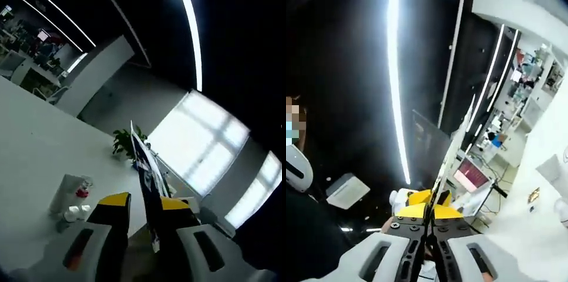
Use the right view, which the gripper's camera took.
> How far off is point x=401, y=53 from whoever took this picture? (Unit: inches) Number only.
68.2
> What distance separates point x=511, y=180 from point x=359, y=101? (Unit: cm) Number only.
363.2
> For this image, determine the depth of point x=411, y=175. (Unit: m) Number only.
4.511
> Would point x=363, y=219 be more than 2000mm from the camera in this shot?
Yep.
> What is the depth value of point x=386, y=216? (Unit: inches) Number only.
192.6
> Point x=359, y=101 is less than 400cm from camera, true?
Yep.
